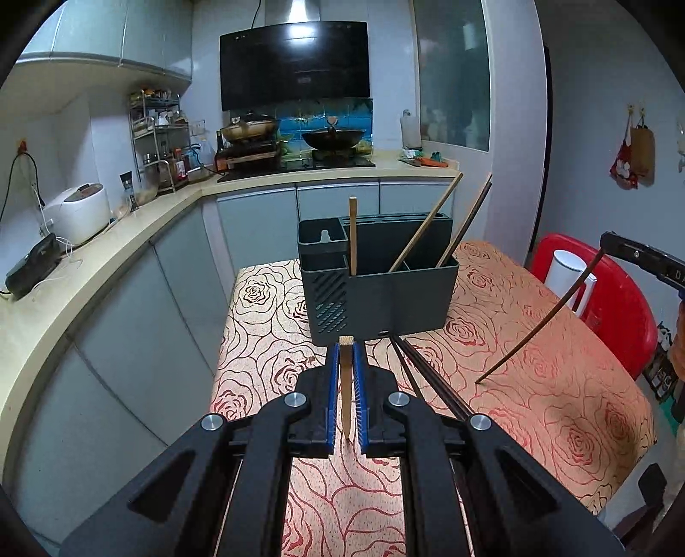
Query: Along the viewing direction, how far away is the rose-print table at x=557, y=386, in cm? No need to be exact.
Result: 26 cm.
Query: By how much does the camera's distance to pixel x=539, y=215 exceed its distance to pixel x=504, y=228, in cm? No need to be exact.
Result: 89 cm.
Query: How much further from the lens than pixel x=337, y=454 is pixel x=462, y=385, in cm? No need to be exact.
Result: 6 cm.
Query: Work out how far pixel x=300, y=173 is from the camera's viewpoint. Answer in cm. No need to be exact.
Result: 105 cm.
